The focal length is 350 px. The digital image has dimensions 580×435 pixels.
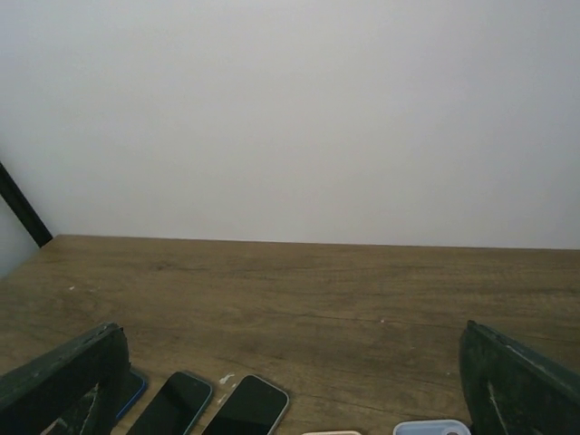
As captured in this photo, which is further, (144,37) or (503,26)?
(144,37)

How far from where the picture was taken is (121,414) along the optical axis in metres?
0.446

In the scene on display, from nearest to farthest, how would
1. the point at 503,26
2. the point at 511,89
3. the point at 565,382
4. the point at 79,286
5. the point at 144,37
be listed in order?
the point at 565,382 → the point at 503,26 → the point at 511,89 → the point at 144,37 → the point at 79,286

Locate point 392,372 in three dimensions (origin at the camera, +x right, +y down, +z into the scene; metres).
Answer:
(0.128, 0.189, 0.429)

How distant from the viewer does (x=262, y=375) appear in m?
0.457

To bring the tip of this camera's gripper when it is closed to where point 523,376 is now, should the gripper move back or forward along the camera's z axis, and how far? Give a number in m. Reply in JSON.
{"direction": "back", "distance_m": 0.026}

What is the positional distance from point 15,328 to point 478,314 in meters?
0.759

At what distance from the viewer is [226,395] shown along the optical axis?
17.49 inches

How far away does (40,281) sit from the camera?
2.393 ft

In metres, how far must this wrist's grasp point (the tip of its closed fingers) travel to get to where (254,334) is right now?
0.445

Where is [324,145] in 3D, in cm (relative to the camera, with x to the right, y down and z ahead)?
(5.7, -11.2, 55.1)

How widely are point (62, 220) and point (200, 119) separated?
1.713ft

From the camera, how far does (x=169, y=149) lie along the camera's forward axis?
25.15 inches

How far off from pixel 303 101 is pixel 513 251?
40.3cm

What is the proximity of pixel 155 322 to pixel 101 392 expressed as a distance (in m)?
0.533

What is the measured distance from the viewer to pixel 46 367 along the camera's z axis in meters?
0.068

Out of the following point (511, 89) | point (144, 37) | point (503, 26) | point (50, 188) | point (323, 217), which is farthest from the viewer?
point (50, 188)

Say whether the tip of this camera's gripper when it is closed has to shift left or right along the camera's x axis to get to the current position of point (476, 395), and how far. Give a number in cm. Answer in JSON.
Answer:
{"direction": "right", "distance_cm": 4.5}

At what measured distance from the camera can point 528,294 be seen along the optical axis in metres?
0.481

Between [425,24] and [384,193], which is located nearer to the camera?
[425,24]

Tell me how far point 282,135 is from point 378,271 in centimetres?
26.8

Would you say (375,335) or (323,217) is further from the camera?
(323,217)

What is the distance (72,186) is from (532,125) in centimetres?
85.8

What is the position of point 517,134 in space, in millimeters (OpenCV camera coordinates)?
(305, -110, 466)

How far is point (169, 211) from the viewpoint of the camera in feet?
2.404

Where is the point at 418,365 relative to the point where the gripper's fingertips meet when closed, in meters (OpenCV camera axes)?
(0.157, 0.147, 0.334)

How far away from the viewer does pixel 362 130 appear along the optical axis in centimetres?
52.1
